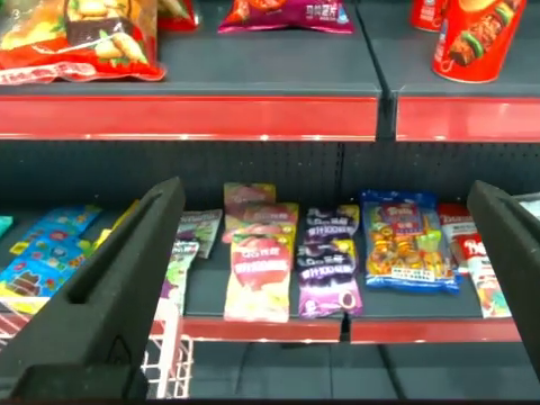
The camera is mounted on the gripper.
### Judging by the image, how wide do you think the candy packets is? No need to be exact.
~11 cm

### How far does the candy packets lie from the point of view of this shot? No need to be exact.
~68 cm

